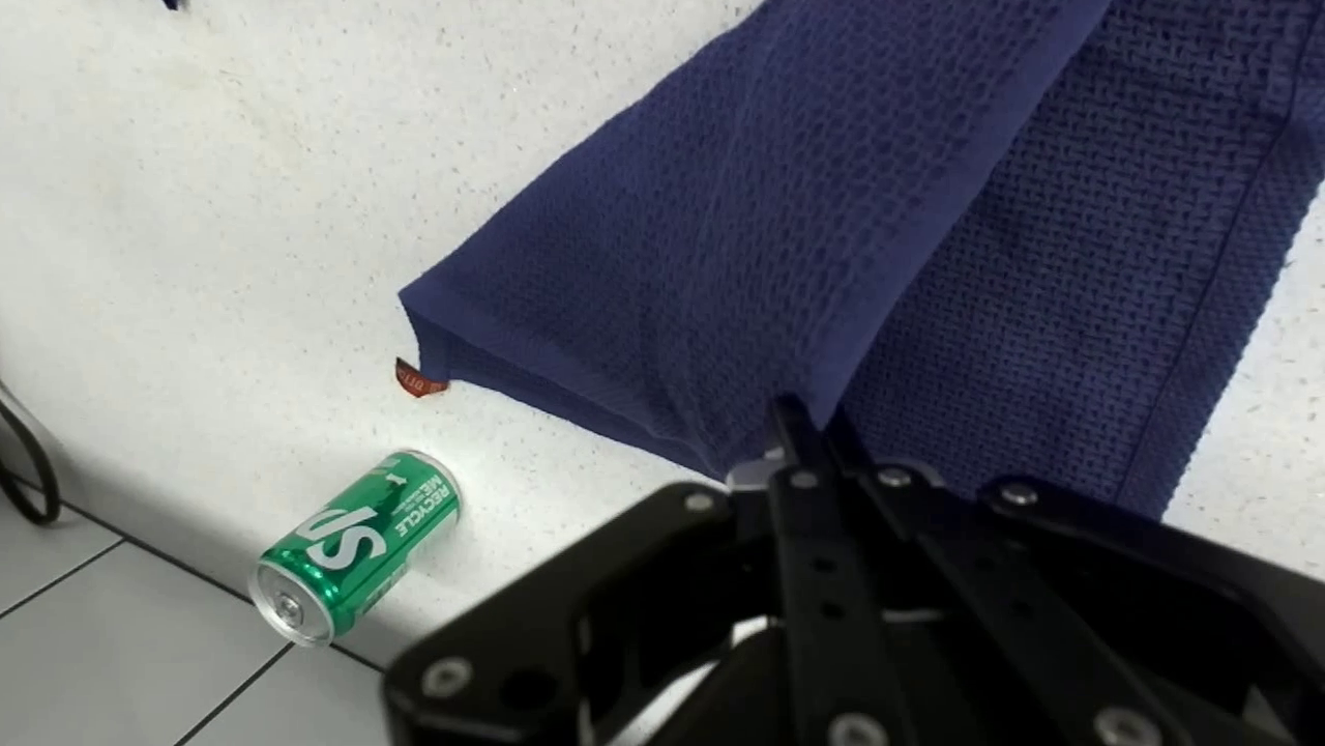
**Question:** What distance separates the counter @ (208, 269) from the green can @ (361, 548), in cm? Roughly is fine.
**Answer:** 21

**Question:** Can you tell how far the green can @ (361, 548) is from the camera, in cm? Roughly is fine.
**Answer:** 38

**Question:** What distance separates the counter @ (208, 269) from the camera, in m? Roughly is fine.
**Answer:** 0.46

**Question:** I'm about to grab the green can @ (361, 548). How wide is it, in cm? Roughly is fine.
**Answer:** 6

